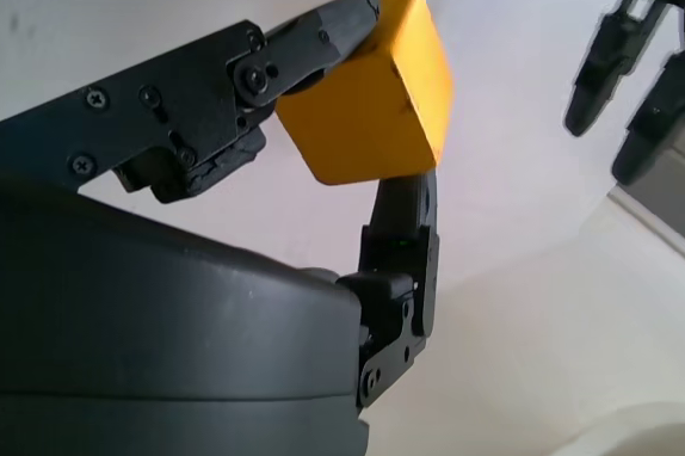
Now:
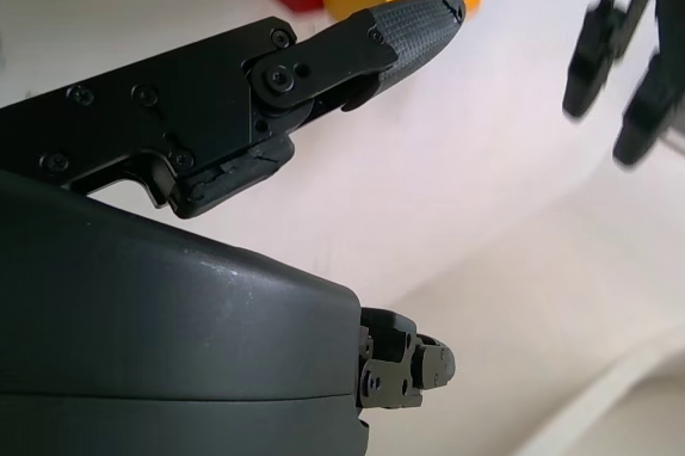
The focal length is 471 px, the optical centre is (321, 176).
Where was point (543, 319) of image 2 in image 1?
[507, 380]
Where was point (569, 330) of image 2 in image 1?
[532, 396]
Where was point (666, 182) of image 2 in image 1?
[644, 265]
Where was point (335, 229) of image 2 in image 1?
[313, 215]
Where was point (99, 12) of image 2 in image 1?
out of view
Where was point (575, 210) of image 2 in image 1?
[552, 276]
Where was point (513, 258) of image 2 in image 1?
[485, 313]
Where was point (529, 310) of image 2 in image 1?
[493, 369]
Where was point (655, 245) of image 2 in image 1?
[628, 325]
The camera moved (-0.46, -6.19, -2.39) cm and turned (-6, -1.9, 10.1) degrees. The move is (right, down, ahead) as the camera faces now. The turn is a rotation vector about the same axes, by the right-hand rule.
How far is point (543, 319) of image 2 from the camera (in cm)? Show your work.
Same point in image 1: (507, 380)
Lens distortion: small
With the camera's turn undone = (507, 380) rotated by (6, 1.9, -10.1) degrees = (546, 291)
Disparity in y = 291 - 319 = -28 px
Pixels from centre = 291 - 176 = 115 px
Depth = (focal length * move down - pixels from centre * move ahead) / disparity = (471 * (-6.19) - 115 * (-2.39)) / (-28) = (-2915.49 - (-274.85)) / (-28) = -2640.64 / (-28) = 94.3 cm
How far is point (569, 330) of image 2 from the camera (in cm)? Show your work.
Same point in image 1: (532, 396)
Lens distortion: small
With the camera's turn undone = (532, 396) rotated by (6, 1.9, -10.1) degrees = (573, 302)
Disparity in y = 302 - 330 = -28 px
Pixels from centre = 302 - 176 = 126 px
Depth = (focal length * move down - pixels from centre * move ahead) / disparity = (471 * (-6.19) - 126 * (-2.39)) / (-28) = (-2915.49 - (-301.14)) / (-28) = -2614.35 / (-28) = 93.4 cm
